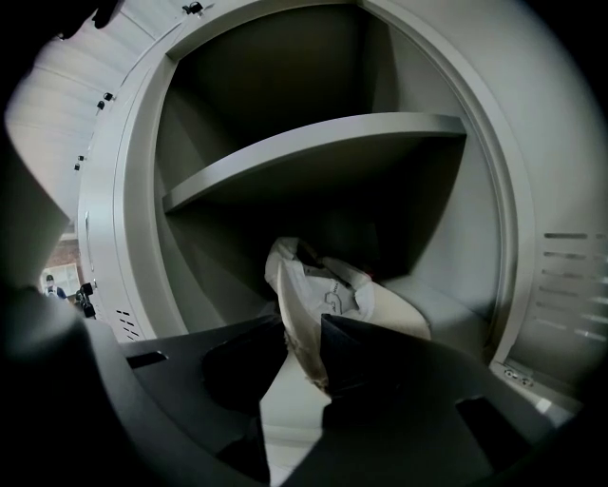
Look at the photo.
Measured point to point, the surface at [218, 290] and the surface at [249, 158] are 176mm apart.
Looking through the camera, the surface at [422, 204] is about 188mm away.
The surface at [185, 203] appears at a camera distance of 116mm.
